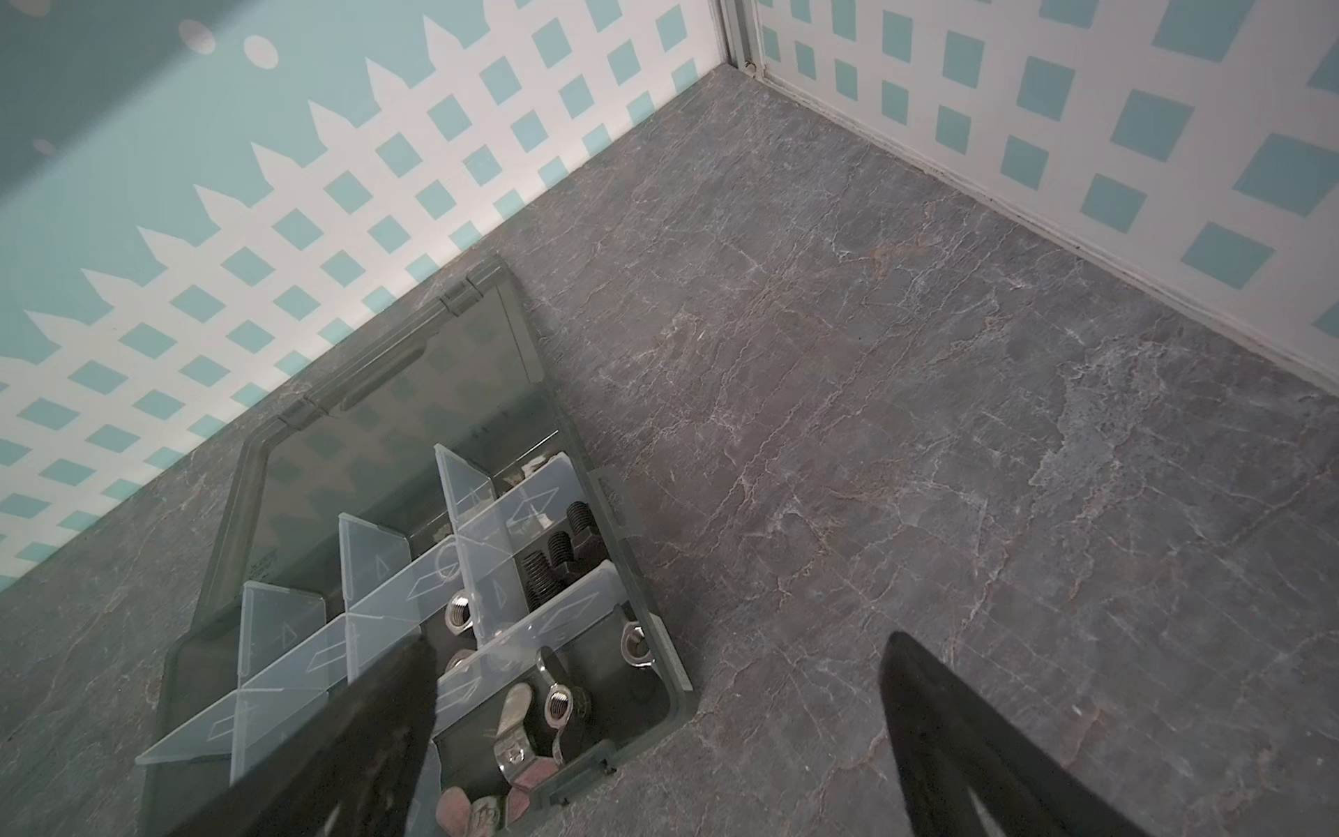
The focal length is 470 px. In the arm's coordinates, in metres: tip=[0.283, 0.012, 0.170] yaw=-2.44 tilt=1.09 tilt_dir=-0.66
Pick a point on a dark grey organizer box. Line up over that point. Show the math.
Dark grey organizer box: at (439, 402)
Spot straight below the gripper: (777, 701)
Offset right in the picture ≈ -0.255 m
Offset up in the picture ≈ 0.210 m
Picture right, in the arm's axes = (cos(yaw), sin(yaw)) = (cos(-2.44), sin(-2.44)) = (-0.764, -0.645)
Picture up, in the arm's axes = (-sin(yaw), cos(yaw)) = (0.645, -0.764)
Move = offset right * picture right + offset up * picture up = -0.255 * (-0.764, -0.645) + 0.210 * (0.645, -0.764) = (0.330, 0.004) m
Goal = tip + move = (0.283, 0.012) + (0.330, 0.004) = (0.613, 0.016) m
Length of the move = sqrt(0.330^2 + 0.004^2) = 0.330 m
Lined up already (within 0.02 m)? 0.330 >= 0.02, so no
